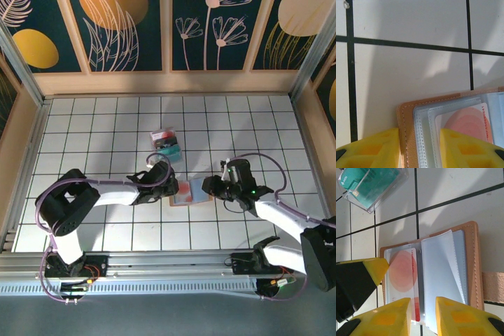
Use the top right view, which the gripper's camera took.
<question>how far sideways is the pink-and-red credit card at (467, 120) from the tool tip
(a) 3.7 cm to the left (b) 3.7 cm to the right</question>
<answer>(b) 3.7 cm to the right</answer>
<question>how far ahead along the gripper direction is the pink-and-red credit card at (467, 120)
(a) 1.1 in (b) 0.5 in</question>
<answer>(b) 0.5 in</answer>
